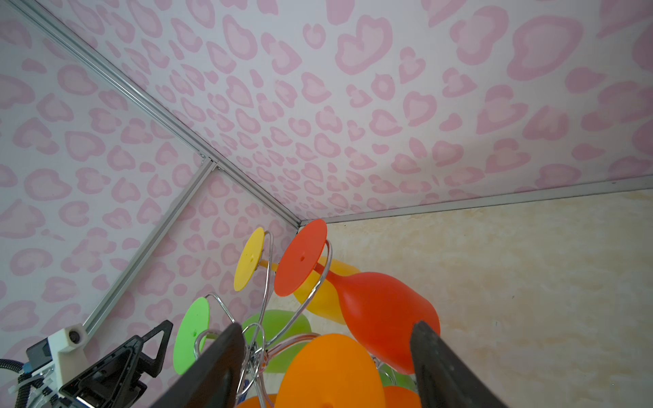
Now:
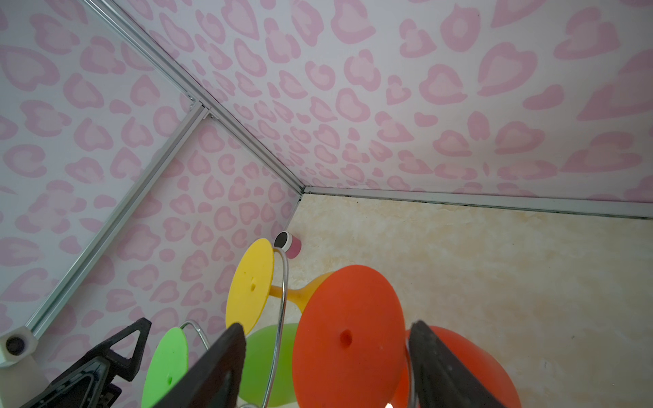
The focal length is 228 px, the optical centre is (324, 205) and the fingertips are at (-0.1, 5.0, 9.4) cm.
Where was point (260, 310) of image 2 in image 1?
[251, 272]
